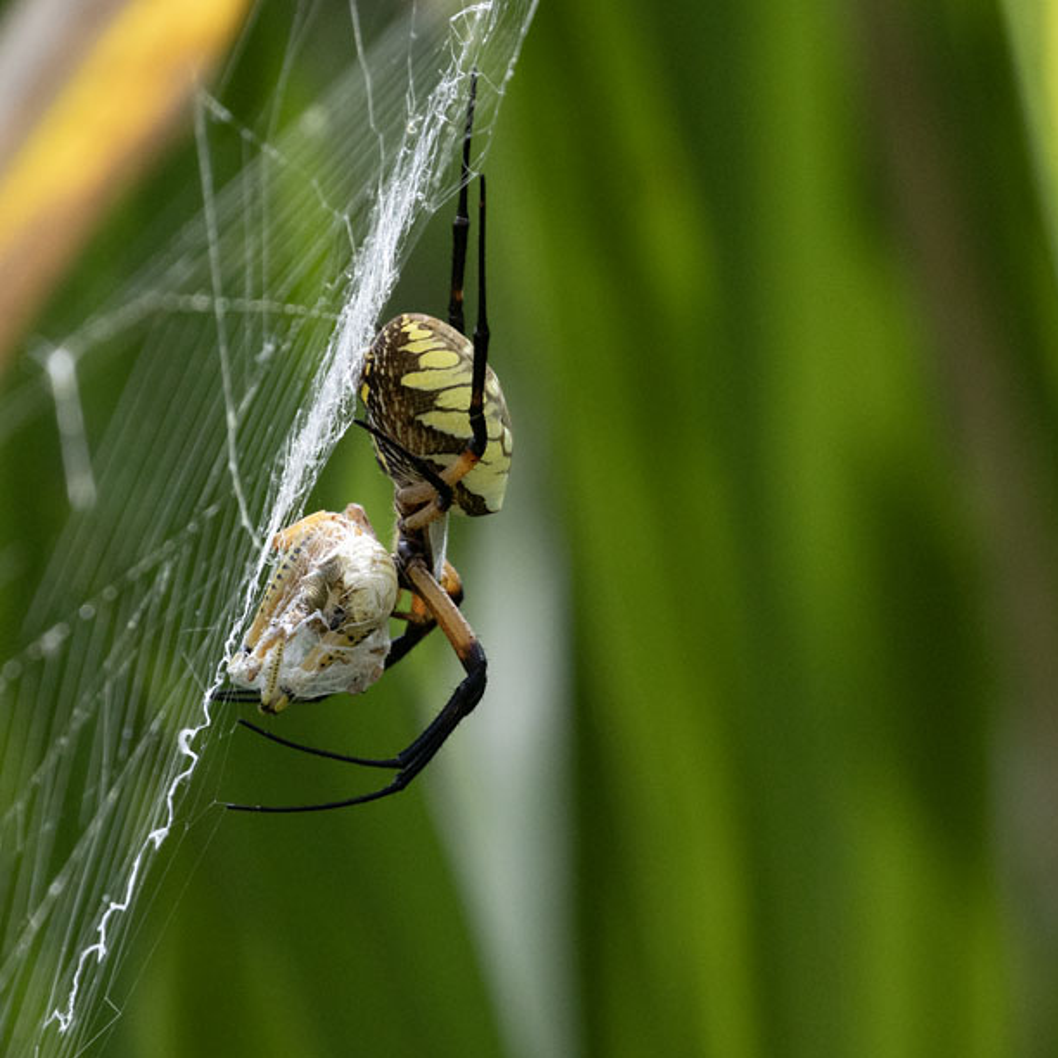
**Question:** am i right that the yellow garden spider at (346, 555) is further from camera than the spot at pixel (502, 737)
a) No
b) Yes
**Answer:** a)

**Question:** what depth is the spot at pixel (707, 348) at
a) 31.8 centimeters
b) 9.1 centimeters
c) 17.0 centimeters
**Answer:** c)

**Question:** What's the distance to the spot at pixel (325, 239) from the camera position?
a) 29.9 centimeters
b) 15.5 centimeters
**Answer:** b)

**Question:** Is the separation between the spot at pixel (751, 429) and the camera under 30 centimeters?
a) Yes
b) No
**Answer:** a)

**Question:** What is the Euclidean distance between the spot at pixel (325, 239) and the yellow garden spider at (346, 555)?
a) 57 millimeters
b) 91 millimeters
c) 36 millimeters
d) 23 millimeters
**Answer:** d)

